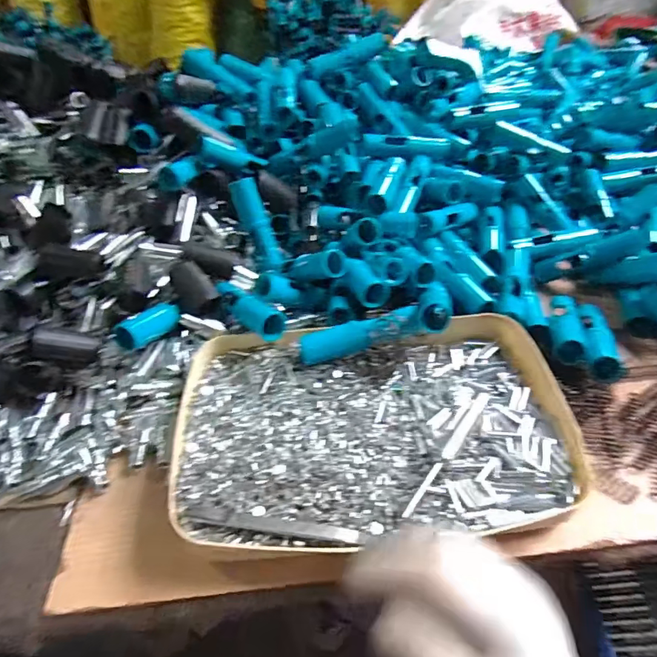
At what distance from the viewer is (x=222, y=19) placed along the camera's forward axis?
236.4 cm

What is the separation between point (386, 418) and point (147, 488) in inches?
8.68

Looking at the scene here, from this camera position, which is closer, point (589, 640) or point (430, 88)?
point (589, 640)

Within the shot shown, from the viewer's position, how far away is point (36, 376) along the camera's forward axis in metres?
0.492

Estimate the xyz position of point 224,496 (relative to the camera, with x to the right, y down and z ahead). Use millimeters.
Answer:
(-79, 129, 364)

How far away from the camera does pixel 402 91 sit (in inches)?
28.52

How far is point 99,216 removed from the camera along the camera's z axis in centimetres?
61.3

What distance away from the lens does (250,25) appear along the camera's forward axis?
2.380 meters

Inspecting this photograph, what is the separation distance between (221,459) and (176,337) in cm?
17.9

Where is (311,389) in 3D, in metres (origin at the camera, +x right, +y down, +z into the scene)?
(-0.016, 0.059, 0.453)

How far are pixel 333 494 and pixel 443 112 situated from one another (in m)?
0.598

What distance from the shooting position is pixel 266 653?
28.56 inches

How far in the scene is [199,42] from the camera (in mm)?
2414

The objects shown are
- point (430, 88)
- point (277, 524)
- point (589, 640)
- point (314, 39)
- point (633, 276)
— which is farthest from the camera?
point (314, 39)

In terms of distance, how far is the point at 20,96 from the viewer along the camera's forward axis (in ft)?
2.166

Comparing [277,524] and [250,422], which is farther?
[250,422]

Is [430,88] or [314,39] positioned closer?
[430,88]

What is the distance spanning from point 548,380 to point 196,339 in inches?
14.13

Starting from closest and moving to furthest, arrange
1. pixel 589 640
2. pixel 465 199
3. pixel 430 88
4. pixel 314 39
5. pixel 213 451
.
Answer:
pixel 213 451, pixel 589 640, pixel 465 199, pixel 430 88, pixel 314 39

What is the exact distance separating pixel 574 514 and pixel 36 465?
0.471 meters

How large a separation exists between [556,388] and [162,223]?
49.8 cm

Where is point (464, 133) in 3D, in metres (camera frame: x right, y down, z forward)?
(0.208, -0.298, 0.718)

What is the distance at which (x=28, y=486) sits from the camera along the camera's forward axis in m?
0.425
